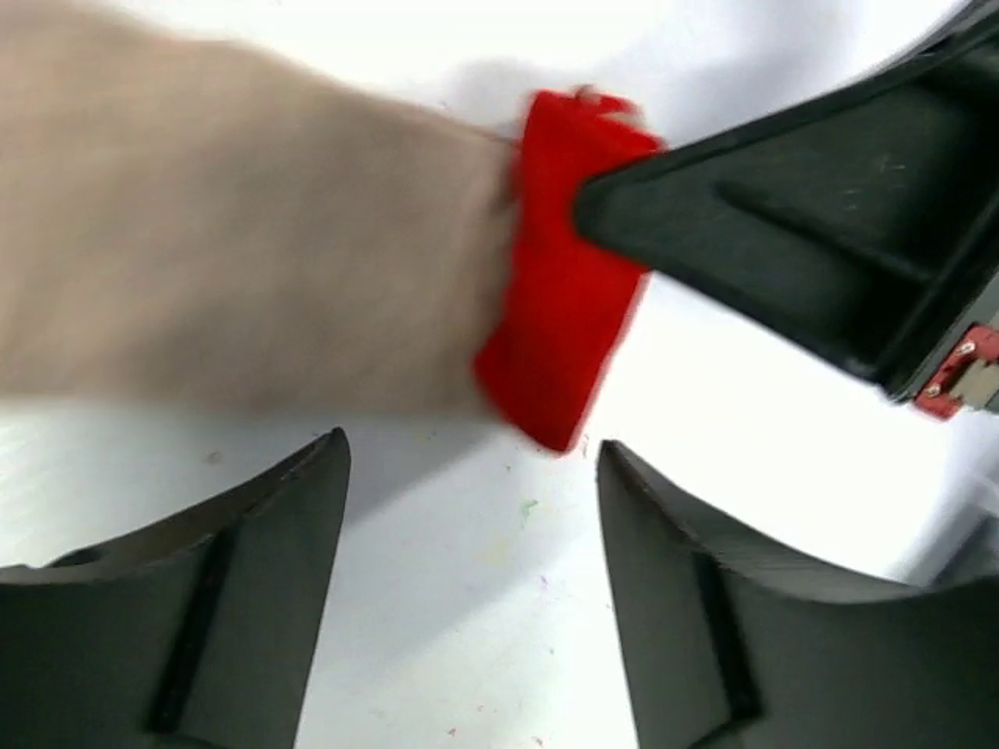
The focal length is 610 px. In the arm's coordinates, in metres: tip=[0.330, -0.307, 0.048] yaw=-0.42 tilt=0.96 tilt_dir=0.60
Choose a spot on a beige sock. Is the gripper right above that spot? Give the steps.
Beige sock: pixel (220, 234)
Going straight down, the gripper lands at: (403, 427)
Error right in the image: about -0.048 m
Error up in the image: about 0.052 m
Image right, in the arm's axes = (cos(yaw), sin(yaw)) = (cos(-0.42), sin(-0.42)) = (0.913, -0.408)
Image up, in the arm's axes = (-sin(yaw), cos(yaw)) = (0.408, 0.913)
Move = error right * image right + error up * image up = -0.048 * (0.913, -0.408) + 0.052 * (0.408, 0.913) = (-0.023, 0.067) m
Goal = tip + move = (0.330, -0.307) + (-0.023, 0.067) = (0.307, -0.240) m
Distance to move = sqrt((-0.023)^2 + 0.067^2) = 0.071 m
Lined up (within 0.02 m)? 0.071 >= 0.02, so no
